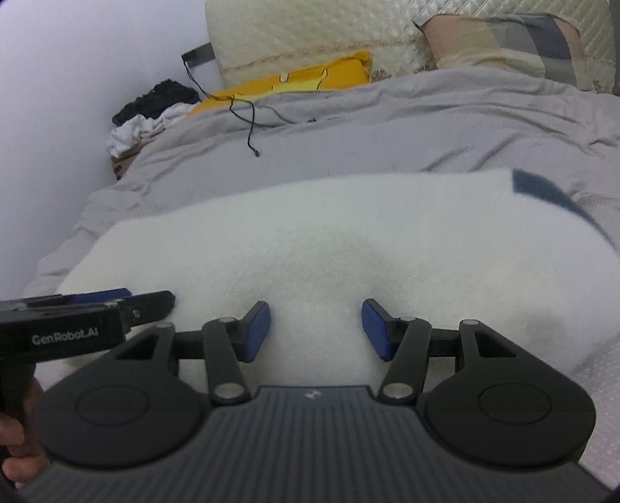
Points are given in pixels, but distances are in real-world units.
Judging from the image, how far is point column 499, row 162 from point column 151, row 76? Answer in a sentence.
Point column 151, row 76 lies at a distance from point column 499, row 162 of about 159.7 centimeters.
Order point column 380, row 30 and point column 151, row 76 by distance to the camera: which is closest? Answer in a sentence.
Between point column 380, row 30 and point column 151, row 76, the one closer to the camera is point column 380, row 30.
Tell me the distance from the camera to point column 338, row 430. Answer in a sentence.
The depth of point column 338, row 430 is 4.6 centimeters.
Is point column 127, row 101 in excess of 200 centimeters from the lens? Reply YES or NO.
NO
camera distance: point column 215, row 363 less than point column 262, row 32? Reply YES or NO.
YES
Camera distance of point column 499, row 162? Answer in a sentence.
In camera coordinates, point column 499, row 162 has a depth of 33.8 centimeters.
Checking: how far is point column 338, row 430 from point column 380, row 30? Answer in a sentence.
The 3D distance between point column 338, row 430 and point column 380, row 30 comes to 116.5 centimeters.
